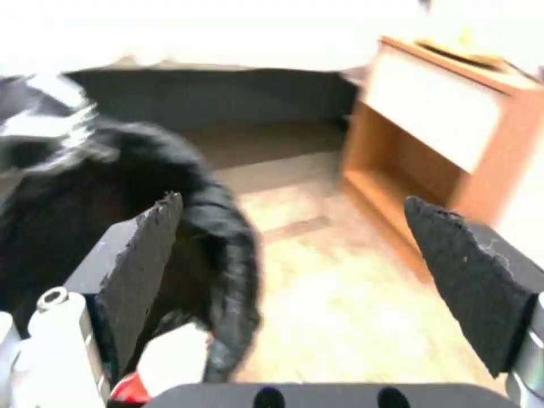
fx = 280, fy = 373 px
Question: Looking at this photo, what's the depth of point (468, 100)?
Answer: 0.653 metres

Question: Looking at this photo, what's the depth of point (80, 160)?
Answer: 0.288 metres

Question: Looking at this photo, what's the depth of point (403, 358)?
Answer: 0.634 metres

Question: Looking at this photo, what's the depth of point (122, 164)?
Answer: 0.310 metres

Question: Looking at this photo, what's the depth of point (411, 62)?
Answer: 0.755 metres

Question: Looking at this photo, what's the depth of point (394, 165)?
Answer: 1.169 metres

